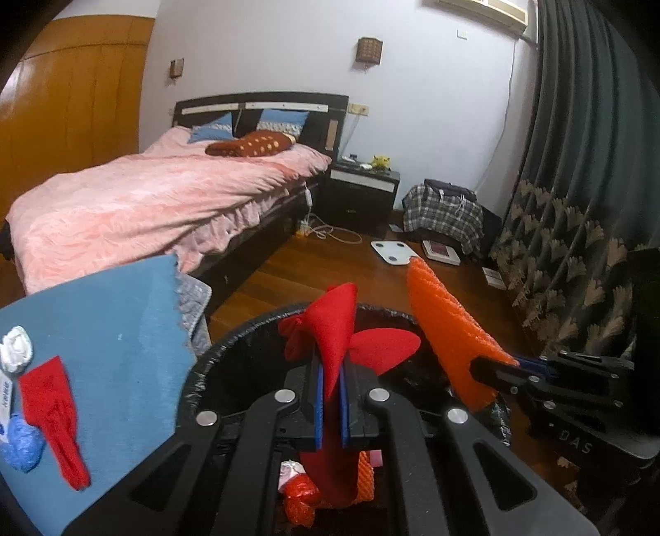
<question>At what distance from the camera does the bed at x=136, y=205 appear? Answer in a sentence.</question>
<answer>Measured from the camera, the bed at x=136, y=205 is 22.6 in away.</answer>
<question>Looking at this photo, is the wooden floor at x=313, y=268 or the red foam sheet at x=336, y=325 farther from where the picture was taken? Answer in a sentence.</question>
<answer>Comparing the red foam sheet at x=336, y=325 and the wooden floor at x=313, y=268, the more distant object is the wooden floor.</answer>
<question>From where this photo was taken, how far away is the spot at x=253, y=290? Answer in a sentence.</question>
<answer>From where the picture was taken, the spot at x=253, y=290 is about 45.0 in away.</answer>
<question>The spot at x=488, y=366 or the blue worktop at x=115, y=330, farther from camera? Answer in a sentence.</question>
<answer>Of the pair the spot at x=488, y=366 and the blue worktop at x=115, y=330, the one farther out is the blue worktop at x=115, y=330.</answer>
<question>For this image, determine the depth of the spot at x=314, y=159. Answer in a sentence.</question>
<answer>The distance from the camera to the spot at x=314, y=159 is 65.8 in.</answer>
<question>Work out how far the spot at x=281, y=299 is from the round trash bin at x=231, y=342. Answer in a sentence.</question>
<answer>The estimated distance from the round trash bin at x=231, y=342 to the spot at x=281, y=299 is 34.5 in.</answer>
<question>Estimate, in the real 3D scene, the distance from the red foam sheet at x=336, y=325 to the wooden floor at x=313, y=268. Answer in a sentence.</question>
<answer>From the red foam sheet at x=336, y=325 to the wooden floor at x=313, y=268 it is 49.6 in.</answer>
